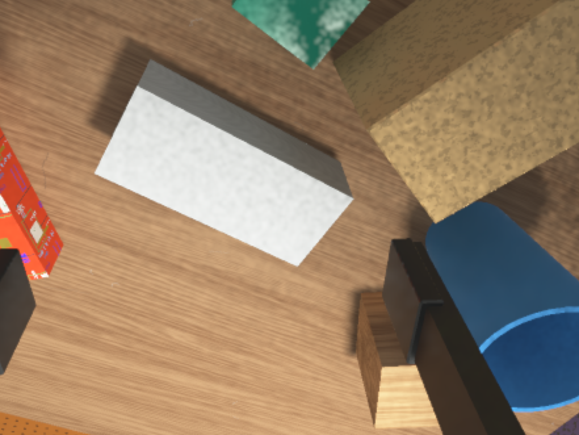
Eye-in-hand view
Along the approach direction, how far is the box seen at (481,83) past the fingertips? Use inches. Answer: 1.7
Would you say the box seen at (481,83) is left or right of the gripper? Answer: right
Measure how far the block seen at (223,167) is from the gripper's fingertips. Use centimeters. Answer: 8.6
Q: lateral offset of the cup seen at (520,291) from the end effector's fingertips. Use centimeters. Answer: right: 12.9
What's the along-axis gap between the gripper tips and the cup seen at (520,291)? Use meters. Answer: 0.043
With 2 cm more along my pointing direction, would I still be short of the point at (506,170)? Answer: yes
